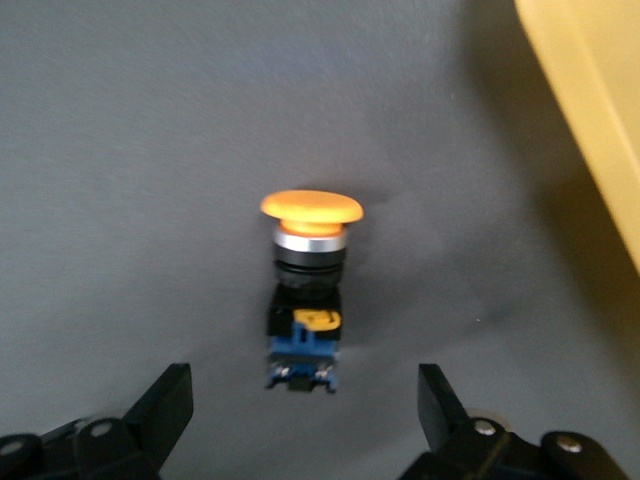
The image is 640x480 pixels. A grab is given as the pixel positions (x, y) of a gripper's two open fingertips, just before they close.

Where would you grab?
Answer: [[246, 282], [366, 282]]

